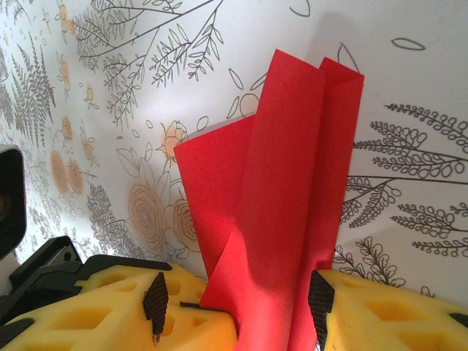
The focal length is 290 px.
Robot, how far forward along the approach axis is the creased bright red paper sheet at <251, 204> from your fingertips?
0.5 inches.
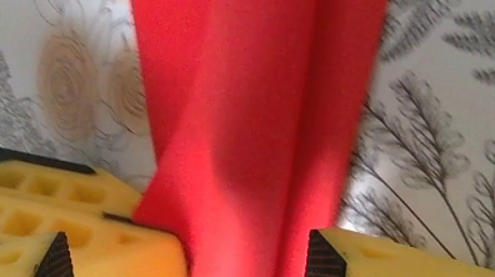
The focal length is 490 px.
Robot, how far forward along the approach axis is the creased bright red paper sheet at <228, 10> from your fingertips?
1.0 inches.
